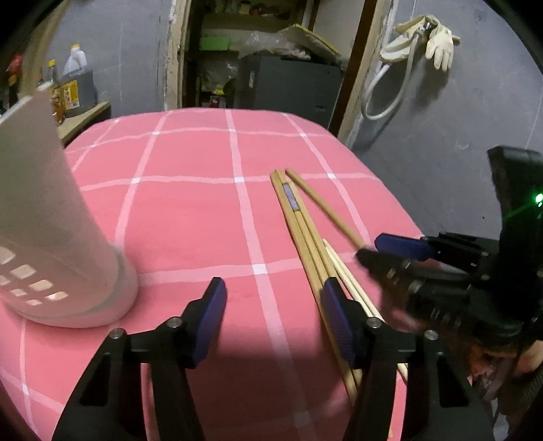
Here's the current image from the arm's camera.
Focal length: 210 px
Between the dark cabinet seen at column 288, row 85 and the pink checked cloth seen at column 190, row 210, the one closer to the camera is the pink checked cloth.
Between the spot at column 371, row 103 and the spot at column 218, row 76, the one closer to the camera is the spot at column 371, row 103.
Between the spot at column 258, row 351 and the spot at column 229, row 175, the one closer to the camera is the spot at column 258, row 351.
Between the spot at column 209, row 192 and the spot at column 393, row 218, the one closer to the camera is the spot at column 209, row 192.
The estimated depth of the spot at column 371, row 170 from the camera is 0.855 m.
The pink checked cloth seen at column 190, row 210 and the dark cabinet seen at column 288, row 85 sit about 1.055 m from each other.
